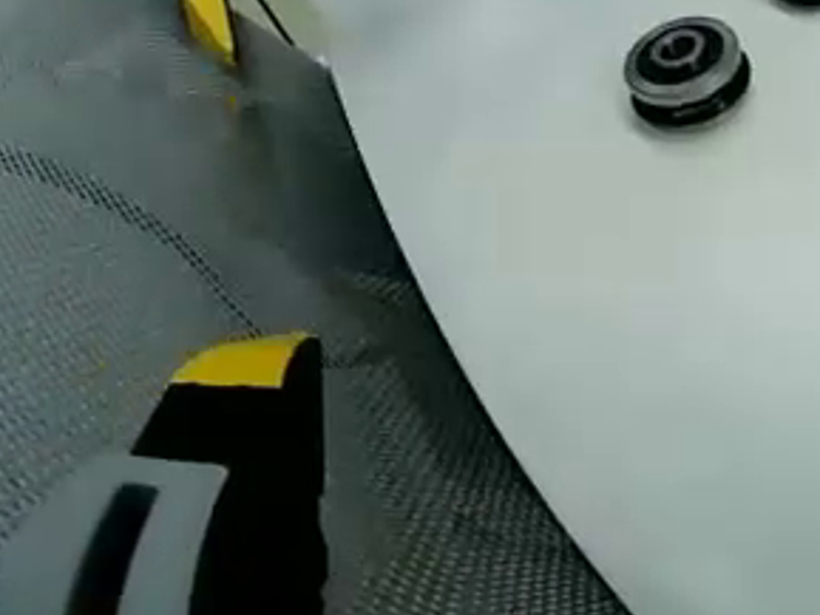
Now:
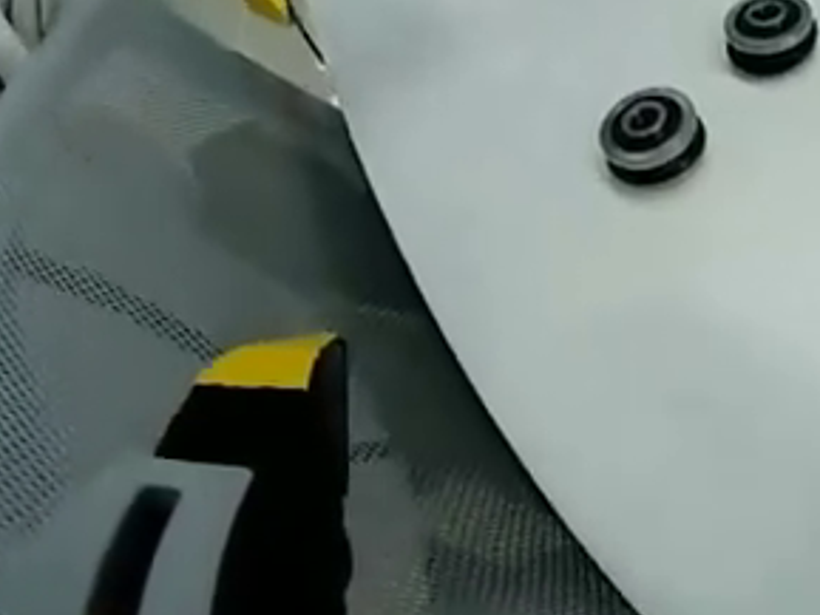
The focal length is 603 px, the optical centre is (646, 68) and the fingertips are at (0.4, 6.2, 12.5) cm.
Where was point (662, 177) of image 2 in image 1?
[695, 117]
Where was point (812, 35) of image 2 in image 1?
out of view
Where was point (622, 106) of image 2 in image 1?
[653, 35]
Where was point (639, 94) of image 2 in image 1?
[672, 24]
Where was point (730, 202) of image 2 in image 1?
[778, 143]
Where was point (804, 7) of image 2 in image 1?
out of view
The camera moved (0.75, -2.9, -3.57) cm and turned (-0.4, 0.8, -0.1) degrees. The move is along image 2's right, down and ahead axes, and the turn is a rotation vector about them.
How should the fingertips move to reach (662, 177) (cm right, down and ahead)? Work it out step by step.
In image 1: (695, 117)
Lens distortion: small
With the camera's turn undone = (695, 117) rotated by (0.4, -0.8, 0.1) degrees = (686, 113)
Disparity in y = 113 - 177 = -64 px
Pixels from centre = 113 - 68 = 45 px
Depth = (focal length * move down - pixels from centre * move ahead) / disparity = (603 * (-2.9) - 45 * (-3.57)) / (-64) = (-1748.7 - (-160.65)) / (-64) = -1588.05 / (-64) = 24.8 cm
Right of the camera = (x - centre x) * depth / focal length = (662 - 646) * 24.8 / 603 = 0.7 cm
Down from the camera = (y - centre y) * depth / focal length = (177 - 68) * 24.8 / 603 = 4.5 cm
From the fingertips = (right, down, depth) - fingertips = (0.7, 4.5, 24.8) - (0.4, 6.2, 12.5) = (0.3, -1.7, 12.3) cm
Would the fingertips close on that exact spot? no
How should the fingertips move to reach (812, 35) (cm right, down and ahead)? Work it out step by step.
In image 1: out of view, so can't triangulate
Estimated depth ~ 27.0 cm
Right of the camera ~ 7.7 cm
Down from the camera ~ -1.5 cm
From the fingertips = (right, down, depth) - fingertips = (7.7, -1.5, 27.0) - (0.4, 6.2, 12.5) = (7.3, -7.7, 14.5) cm
Would the fingertips close on that exact spot? no
